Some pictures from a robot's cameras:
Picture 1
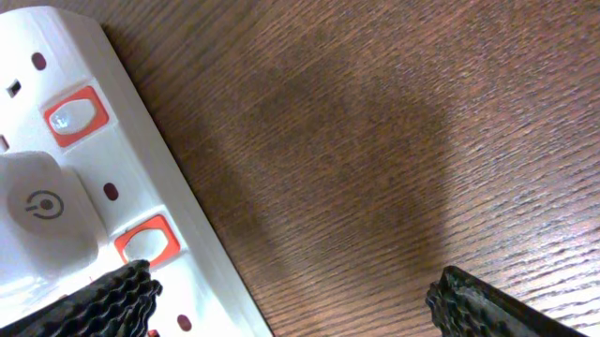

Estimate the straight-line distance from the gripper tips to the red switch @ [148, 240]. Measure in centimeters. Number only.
5.7
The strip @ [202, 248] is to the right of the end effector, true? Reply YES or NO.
NO
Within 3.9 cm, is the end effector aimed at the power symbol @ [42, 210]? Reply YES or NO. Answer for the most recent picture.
NO
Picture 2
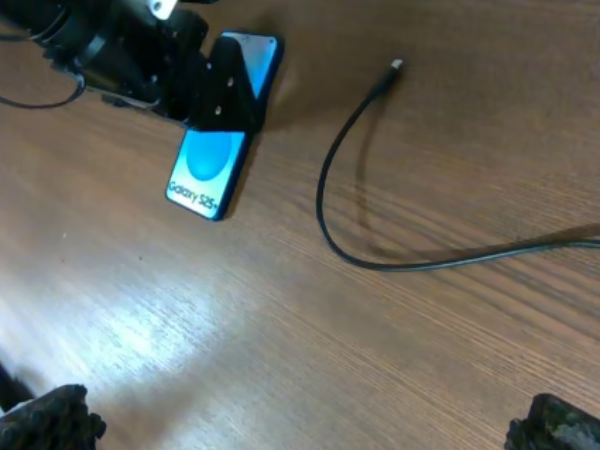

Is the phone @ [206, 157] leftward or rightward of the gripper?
left
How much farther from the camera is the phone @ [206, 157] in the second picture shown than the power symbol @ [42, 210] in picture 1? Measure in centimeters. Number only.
30.6
